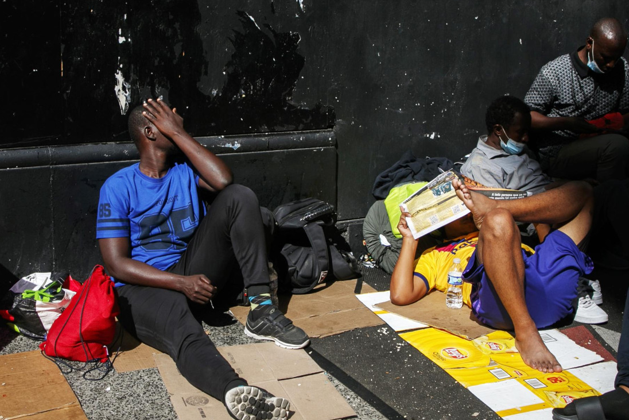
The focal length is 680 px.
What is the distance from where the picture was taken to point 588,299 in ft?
13.0

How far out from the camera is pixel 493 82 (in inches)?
206

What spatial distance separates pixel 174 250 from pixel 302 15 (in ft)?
5.83

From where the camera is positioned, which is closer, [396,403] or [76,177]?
[396,403]

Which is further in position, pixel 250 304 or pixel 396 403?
pixel 250 304

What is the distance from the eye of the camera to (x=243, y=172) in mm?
4374

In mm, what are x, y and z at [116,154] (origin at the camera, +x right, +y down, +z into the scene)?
(-1159, -322, 3962)

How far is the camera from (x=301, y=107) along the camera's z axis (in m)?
4.52

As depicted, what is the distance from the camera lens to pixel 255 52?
14.0 ft

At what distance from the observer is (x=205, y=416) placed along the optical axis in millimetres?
2823

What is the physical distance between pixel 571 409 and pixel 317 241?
6.13ft

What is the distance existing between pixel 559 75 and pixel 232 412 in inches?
142

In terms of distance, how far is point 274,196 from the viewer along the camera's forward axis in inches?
178

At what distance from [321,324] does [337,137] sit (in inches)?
57.5

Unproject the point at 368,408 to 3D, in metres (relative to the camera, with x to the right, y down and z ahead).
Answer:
(0.24, 0.87, 2.98)

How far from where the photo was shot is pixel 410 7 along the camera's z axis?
4757 millimetres

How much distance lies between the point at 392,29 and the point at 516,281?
2.14 m

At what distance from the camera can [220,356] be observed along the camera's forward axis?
305 cm

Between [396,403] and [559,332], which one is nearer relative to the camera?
[396,403]

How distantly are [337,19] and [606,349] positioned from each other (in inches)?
103

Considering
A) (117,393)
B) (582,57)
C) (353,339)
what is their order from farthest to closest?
(582,57), (353,339), (117,393)

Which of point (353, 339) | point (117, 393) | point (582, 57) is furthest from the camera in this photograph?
point (582, 57)

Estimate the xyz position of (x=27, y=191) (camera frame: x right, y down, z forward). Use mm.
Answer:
(-1601, -106, 3773)
